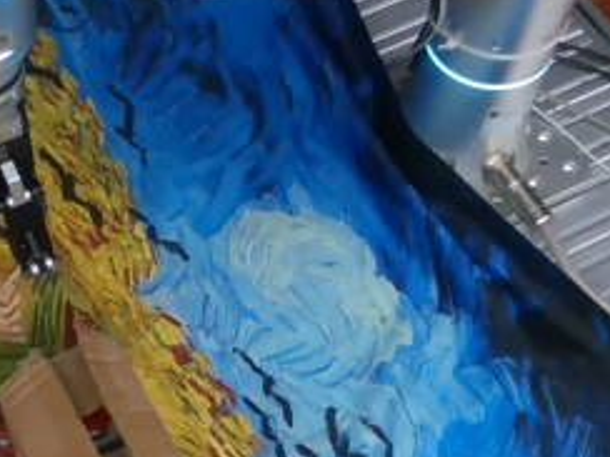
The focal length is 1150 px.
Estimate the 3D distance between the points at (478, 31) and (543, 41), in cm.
6.2
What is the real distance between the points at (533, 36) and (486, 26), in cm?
4.4
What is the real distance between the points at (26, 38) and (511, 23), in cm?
47.2
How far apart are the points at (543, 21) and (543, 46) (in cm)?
3.8
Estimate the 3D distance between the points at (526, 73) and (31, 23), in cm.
52.5
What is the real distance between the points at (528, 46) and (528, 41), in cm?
0.7
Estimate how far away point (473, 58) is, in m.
1.053
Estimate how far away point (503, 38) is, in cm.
102.2
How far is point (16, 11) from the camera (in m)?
0.720
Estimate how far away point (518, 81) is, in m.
1.074
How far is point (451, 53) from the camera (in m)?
1.066
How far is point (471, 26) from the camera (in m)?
1.026
